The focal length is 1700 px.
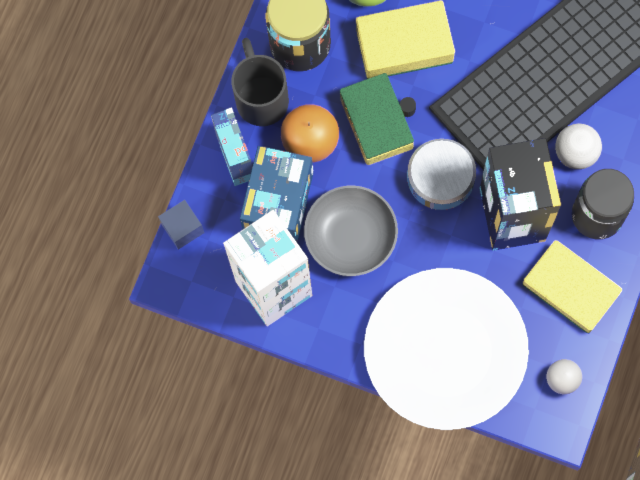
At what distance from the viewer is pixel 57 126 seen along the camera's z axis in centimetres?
299.5

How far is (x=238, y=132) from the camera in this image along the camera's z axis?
2.075 meters

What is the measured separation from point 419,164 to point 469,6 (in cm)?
23.7

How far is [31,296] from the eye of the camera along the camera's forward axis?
2920mm

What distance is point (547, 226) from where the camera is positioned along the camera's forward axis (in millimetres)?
2046

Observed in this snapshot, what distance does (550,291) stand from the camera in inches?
81.91

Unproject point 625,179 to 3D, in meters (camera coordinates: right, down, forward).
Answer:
(0.365, -0.072, 2.031)

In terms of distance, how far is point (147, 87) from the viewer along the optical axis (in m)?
3.009

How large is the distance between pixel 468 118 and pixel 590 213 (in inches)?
8.42

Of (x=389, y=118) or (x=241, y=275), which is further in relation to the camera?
(x=389, y=118)

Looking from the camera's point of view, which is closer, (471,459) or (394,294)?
(394,294)

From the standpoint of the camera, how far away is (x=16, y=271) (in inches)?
115.41

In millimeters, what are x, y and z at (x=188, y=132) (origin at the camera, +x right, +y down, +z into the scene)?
(-231, -189, 2987)

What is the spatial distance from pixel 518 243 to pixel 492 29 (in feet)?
0.953

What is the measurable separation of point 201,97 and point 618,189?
1142 mm

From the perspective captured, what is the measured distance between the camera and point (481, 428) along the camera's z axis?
81.33 inches

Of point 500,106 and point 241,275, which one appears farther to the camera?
point 500,106
